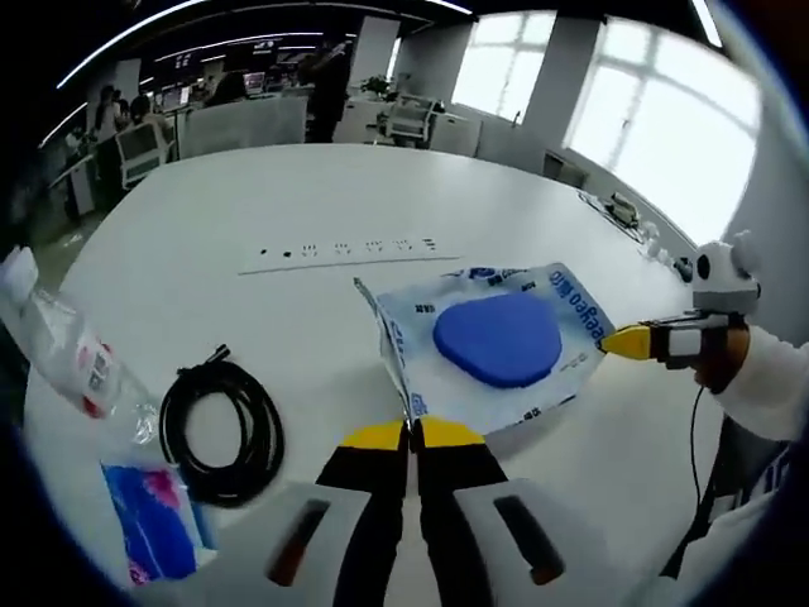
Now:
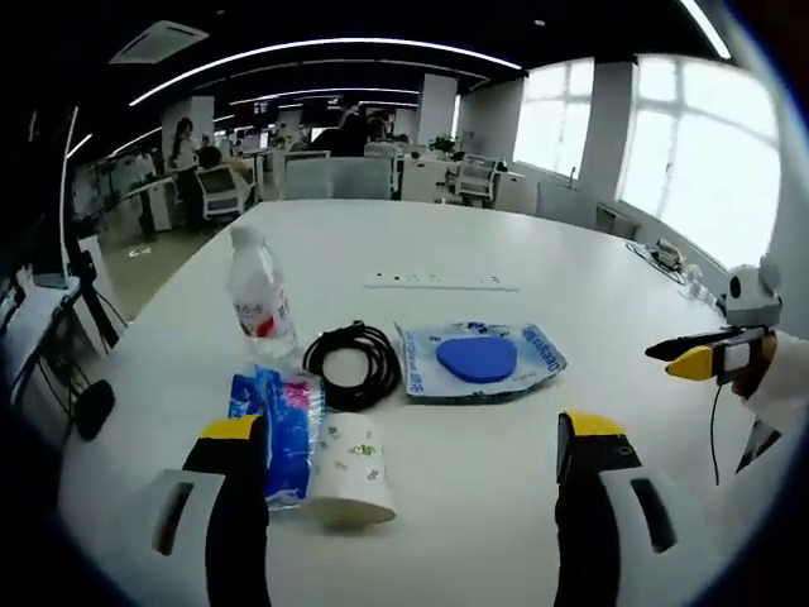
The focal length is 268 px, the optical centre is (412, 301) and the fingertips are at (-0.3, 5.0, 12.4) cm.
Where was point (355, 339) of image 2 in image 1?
[222, 377]
